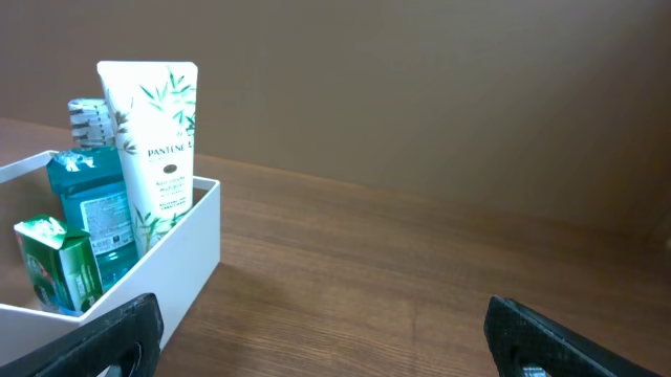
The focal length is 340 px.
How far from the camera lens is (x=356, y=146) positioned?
607 millimetres

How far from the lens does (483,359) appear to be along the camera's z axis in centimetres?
31.8

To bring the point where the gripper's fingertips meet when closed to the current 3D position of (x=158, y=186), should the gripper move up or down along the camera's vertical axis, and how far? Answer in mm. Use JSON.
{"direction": "up", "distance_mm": 35}

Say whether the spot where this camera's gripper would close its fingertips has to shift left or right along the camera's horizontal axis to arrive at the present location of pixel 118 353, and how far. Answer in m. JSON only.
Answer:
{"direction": "left", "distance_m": 0.047}

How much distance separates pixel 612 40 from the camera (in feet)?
1.598

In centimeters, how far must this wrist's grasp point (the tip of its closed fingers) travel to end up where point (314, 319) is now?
25.4

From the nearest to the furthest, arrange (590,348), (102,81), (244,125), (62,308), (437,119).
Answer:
(590,348) → (102,81) → (62,308) → (437,119) → (244,125)

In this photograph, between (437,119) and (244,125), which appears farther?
(244,125)

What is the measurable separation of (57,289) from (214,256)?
0.136m

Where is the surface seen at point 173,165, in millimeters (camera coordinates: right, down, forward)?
(-137, -19, 293)

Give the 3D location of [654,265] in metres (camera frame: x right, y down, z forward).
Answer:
(0.504, 0.122, 0.527)

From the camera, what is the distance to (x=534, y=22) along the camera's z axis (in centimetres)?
49.0

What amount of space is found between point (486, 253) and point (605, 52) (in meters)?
0.344

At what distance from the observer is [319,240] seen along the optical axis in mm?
452

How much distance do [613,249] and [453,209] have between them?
0.860 feet

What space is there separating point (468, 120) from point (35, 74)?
31.02 inches

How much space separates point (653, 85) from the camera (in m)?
0.506

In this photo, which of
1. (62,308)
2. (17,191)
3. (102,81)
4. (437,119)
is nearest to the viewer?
(102,81)

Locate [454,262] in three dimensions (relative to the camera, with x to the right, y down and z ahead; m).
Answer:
(0.164, 0.100, 0.454)

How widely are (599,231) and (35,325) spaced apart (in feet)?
2.516

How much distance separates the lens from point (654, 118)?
1.722 feet

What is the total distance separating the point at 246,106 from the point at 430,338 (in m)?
0.469

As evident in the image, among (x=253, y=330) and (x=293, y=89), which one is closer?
(x=253, y=330)

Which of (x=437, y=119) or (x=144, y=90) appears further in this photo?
(x=437, y=119)

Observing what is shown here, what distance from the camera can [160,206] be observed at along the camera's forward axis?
11.61 inches

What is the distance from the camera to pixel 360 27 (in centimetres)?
52.3

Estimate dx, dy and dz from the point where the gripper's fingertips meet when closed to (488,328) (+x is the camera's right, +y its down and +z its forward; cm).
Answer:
(4.4, 0.5, 0.1)
